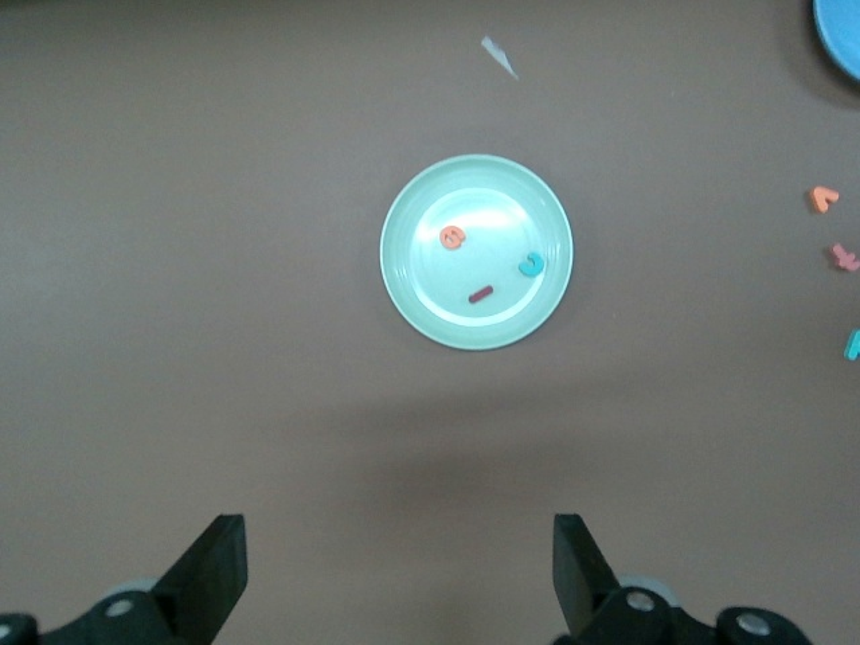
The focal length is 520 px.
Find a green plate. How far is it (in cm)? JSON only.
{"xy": [508, 218], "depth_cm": 54.8}
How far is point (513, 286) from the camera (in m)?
0.555
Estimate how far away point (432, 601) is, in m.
0.594
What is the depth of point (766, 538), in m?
0.568
